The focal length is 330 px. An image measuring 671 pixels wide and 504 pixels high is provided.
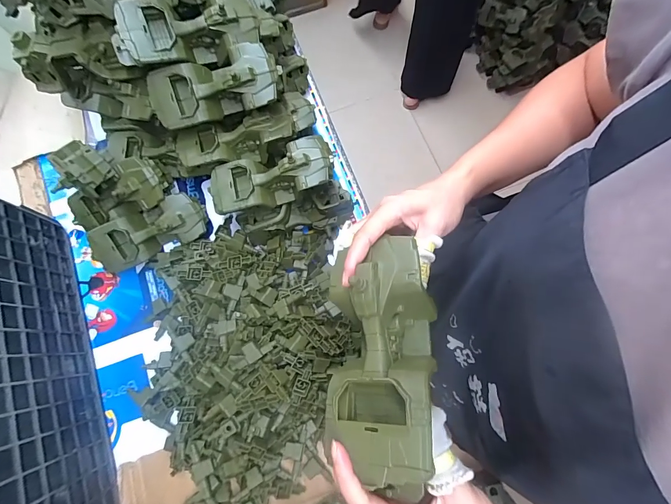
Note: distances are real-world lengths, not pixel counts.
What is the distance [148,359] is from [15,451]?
7.16 inches

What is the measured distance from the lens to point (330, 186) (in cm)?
53.3

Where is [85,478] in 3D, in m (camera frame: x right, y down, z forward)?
(-0.331, 0.300, 0.443)

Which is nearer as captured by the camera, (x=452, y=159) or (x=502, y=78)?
(x=502, y=78)

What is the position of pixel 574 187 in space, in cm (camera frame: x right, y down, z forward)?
(13.7, -3.7, 19.1)

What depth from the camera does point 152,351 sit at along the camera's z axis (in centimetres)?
53.5

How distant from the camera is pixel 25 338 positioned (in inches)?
16.75

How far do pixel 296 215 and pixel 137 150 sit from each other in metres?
0.292

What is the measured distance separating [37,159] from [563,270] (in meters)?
0.824

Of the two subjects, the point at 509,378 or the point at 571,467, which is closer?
the point at 571,467

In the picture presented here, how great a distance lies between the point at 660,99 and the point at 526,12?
1.407m

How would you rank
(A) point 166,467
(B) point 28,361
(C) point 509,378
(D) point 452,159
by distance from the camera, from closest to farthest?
(C) point 509,378 < (B) point 28,361 < (A) point 166,467 < (D) point 452,159

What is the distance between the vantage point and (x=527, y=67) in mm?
1285

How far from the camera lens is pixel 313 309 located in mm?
506

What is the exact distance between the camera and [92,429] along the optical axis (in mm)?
484

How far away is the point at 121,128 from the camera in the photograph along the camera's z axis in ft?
1.863

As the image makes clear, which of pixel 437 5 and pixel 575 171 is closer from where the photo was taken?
pixel 575 171

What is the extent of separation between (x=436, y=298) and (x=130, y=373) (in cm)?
49.3

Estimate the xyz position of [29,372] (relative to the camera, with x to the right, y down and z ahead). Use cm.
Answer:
(-38.0, 15.0, 41.6)

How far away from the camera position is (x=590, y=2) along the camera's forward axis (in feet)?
3.888

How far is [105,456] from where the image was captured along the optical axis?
48.7cm

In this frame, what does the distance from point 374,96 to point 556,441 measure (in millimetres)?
1567

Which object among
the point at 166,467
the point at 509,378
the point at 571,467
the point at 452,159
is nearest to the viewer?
the point at 571,467
